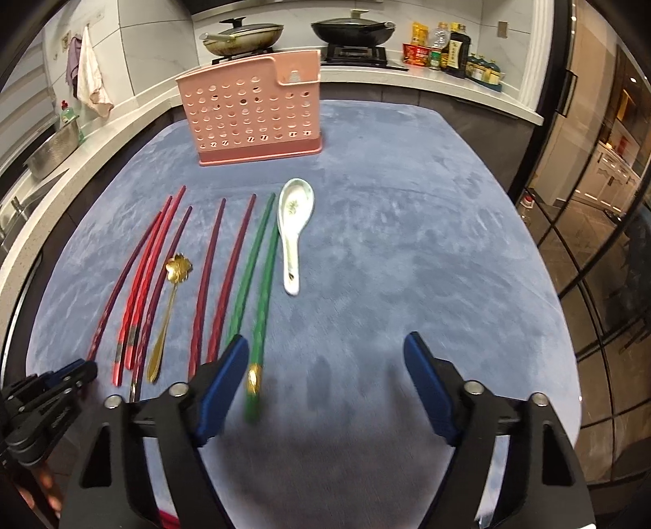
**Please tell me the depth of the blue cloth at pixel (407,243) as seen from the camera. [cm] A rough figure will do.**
Roughly 22 centimeters

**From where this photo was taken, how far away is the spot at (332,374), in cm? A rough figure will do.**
Roughly 16 centimeters

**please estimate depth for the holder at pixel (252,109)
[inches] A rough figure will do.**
Roughly 10 inches

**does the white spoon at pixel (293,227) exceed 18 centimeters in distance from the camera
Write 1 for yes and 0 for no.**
1

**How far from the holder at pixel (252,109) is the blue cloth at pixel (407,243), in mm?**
Roughly 245 millimeters

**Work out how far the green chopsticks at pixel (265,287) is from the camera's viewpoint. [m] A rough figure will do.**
Roughly 0.20 meters

